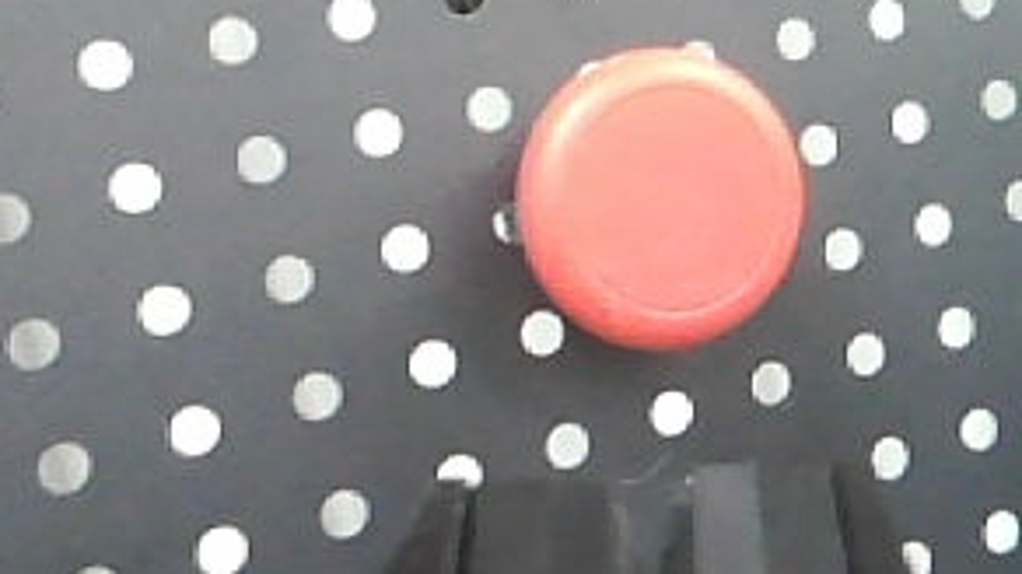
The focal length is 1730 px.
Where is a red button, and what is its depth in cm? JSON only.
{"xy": [659, 190], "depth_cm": 21.9}
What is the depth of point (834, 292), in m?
0.249
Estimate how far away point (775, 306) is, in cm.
24.6
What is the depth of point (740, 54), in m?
0.244
